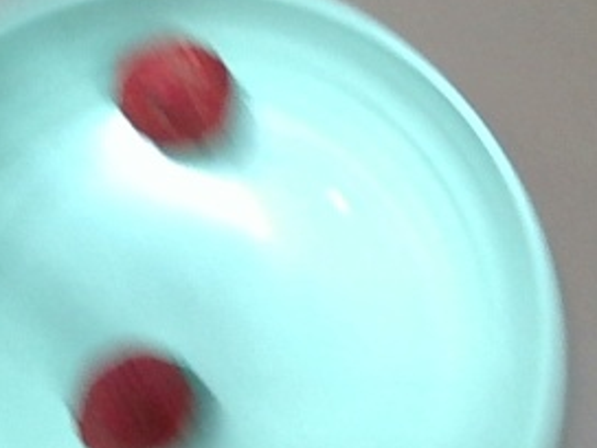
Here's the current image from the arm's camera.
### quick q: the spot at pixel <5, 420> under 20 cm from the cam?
no

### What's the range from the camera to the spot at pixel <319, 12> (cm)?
22.6 cm

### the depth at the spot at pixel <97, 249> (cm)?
24.7 cm

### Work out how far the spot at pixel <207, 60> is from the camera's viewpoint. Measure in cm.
23.2 cm

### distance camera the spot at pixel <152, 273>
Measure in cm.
24.6 cm

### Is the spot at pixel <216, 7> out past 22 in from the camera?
no

